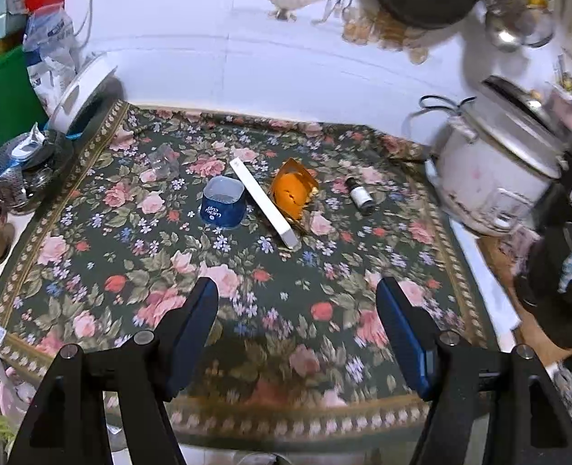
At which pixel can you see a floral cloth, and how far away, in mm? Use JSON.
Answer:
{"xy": [251, 281], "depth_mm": 344}

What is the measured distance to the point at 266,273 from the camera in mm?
356

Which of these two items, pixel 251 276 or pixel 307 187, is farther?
pixel 307 187

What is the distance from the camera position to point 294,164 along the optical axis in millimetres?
398

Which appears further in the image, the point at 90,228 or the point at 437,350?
the point at 90,228

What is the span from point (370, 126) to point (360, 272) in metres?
0.36

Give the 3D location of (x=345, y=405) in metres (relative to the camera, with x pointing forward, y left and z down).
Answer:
(0.259, -0.062, 0.189)

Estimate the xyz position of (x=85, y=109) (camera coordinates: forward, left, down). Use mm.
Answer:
(393, 387, -222)

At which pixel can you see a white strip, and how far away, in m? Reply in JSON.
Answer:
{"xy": [264, 204], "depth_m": 0.370}

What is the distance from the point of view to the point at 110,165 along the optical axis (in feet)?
1.41

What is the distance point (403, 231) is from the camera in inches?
17.89

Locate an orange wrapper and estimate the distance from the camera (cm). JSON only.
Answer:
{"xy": [292, 193], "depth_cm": 40.4}

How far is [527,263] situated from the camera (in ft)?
1.27

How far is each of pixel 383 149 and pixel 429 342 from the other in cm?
57.4

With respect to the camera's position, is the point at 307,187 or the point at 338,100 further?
the point at 338,100

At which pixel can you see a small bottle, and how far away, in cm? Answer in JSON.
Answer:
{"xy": [359, 197], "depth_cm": 45.8}

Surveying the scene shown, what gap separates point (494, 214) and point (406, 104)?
0.30m

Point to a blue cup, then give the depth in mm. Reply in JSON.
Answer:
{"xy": [223, 209], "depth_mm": 373}

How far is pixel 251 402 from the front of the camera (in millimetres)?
248

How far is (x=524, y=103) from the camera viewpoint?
294mm

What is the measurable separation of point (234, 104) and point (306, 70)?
16.9cm

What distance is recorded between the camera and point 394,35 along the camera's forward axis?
1.353ft
